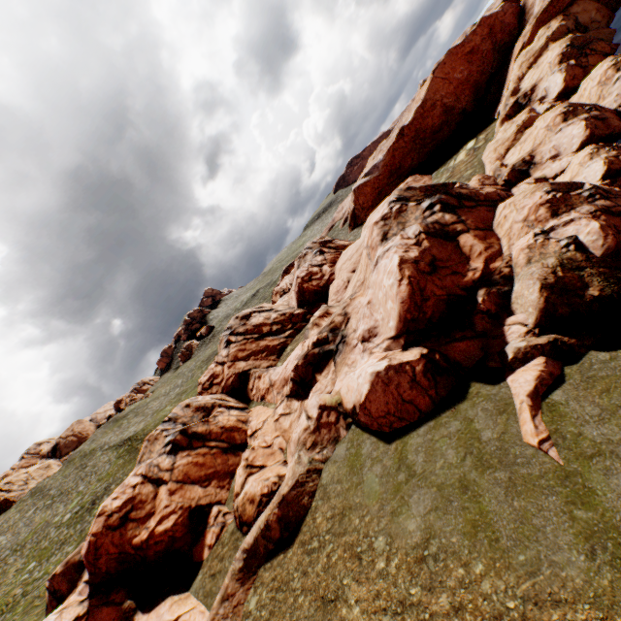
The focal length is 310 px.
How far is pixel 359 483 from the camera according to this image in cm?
1502

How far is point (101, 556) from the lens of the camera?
66.0 feet

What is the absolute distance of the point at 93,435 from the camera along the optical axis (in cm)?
7050

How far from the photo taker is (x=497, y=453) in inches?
445

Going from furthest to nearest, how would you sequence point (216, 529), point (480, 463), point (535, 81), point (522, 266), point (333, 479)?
point (535, 81)
point (216, 529)
point (333, 479)
point (522, 266)
point (480, 463)

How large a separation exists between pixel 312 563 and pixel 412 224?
64.4ft

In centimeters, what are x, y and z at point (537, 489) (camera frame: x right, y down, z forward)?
(709, 560, 972)

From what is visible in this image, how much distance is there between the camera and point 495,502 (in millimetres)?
10312

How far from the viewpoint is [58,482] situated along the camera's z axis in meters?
56.6

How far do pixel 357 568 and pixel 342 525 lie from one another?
197 centimetres

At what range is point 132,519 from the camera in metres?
21.7

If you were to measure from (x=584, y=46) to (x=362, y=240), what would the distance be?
25.3 meters

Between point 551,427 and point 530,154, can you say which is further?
point 530,154

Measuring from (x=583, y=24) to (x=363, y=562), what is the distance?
160ft

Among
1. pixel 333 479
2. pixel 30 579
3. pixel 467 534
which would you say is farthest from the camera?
pixel 30 579

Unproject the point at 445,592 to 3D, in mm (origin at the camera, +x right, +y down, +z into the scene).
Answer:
(4199, 8745, 9633)

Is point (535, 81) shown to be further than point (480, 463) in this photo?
Yes

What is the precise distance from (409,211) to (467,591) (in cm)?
1979

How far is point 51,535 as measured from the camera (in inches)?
1636

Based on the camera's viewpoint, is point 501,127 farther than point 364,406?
Yes

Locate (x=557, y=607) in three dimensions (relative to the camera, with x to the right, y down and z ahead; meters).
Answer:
(6.19, 7.45, 7.78)

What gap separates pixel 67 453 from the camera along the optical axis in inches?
2734

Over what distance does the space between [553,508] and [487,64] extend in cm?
6273
